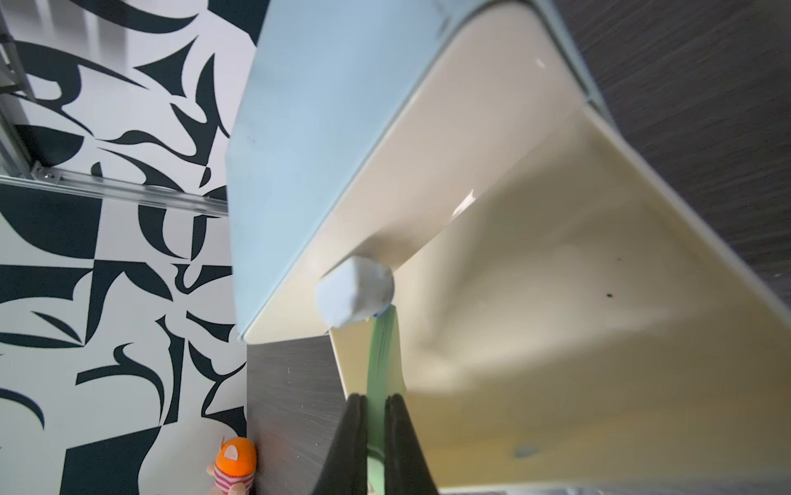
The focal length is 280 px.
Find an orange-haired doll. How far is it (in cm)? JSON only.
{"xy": [232, 470], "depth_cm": 52.6}
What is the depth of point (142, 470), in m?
0.55
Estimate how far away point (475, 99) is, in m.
0.06
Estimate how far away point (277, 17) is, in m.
0.13
